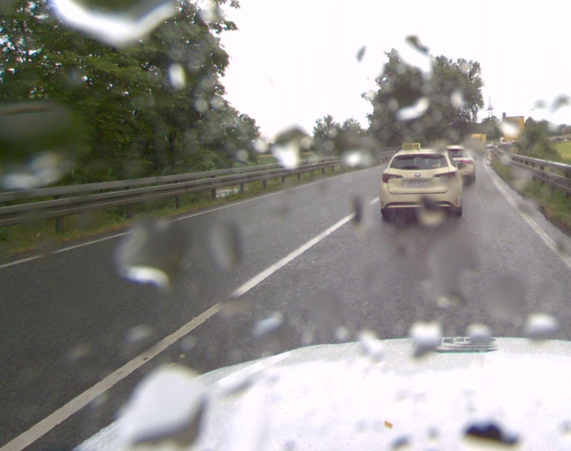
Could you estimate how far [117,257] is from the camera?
8.59 meters

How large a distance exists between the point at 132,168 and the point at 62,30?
4.27 metres

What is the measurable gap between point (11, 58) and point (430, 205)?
14634 millimetres

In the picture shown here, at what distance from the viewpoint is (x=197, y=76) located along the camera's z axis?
62.3 ft

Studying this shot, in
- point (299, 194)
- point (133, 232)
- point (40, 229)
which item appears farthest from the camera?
point (299, 194)

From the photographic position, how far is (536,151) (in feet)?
95.4

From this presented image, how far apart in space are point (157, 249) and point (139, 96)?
8947 millimetres

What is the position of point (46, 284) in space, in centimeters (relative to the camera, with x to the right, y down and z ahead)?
(-256, 59, 720)

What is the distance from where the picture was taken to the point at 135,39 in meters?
16.7

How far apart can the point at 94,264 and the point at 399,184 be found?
16.9ft

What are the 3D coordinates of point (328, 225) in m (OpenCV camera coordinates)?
(0.89, 0.00, 10.30)

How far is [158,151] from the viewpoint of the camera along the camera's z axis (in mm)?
20457

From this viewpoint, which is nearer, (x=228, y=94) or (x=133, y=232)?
(x=133, y=232)

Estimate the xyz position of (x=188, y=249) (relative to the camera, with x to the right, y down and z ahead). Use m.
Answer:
(-1.36, 0.32, 8.93)

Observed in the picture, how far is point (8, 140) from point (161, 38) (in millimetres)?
4740

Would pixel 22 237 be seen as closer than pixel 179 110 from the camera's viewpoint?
Yes

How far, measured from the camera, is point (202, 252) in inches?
340

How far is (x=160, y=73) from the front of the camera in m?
18.7

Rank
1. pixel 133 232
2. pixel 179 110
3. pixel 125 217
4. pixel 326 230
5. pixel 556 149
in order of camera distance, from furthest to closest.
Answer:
pixel 556 149 → pixel 179 110 → pixel 125 217 → pixel 133 232 → pixel 326 230

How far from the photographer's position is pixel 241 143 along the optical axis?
190 feet

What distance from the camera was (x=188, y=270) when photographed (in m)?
7.36

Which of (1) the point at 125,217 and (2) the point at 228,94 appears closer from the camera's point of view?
(1) the point at 125,217

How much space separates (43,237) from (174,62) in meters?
10.2
